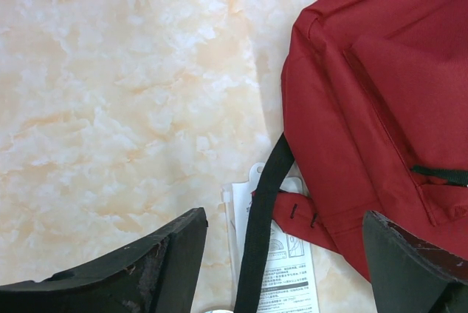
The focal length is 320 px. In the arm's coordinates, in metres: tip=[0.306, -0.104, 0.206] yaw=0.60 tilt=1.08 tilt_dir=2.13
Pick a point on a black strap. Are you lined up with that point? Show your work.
Black strap: at (259, 251)
Going straight down, the gripper lands at: (269, 232)
Gap right in the picture ≈ -0.009 m
Gap up in the picture ≈ -0.018 m
Picture right, in the arm's axes = (cos(yaw), sin(yaw)) = (cos(0.60), sin(0.60)) = (0.825, 0.565)
Picture up, in the arm's axes = (-sin(yaw), cos(yaw)) = (-0.565, 0.825)
Move = gap right * picture right + gap up * picture up = -0.009 * (0.825, 0.565) + (-0.018) * (-0.565, 0.825) = (0.003, -0.020) m
Goal = tip + move = (0.306, -0.104) + (0.003, -0.020) = (0.309, -0.124) m
Length of the move = sqrt(0.003^2 + (-0.020)^2) = 0.02022 m
Lined up (within 0.02 m)? 0.02022 >= 0.02, so no
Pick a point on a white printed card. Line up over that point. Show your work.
White printed card: at (292, 281)
Going straight down, the gripper lands at: (269, 232)
Gap right in the picture ≈ 0.026 m
Gap up in the picture ≈ -0.048 m
Picture right, in the arm's axes = (cos(yaw), sin(yaw)) = (cos(0.60), sin(0.60)) = (0.825, 0.565)
Picture up, in the arm's axes = (-sin(yaw), cos(yaw)) = (-0.565, 0.825)
Move = gap right * picture right + gap up * picture up = 0.026 * (0.825, 0.565) + (-0.048) * (-0.565, 0.825) = (0.049, -0.025) m
Goal = tip + move = (0.306, -0.104) + (0.049, -0.025) = (0.355, -0.129) m
Length of the move = sqrt(0.049^2 + (-0.025)^2) = 0.055 m
Lined up already (within 0.02 m)? 0.055 >= 0.02, so no
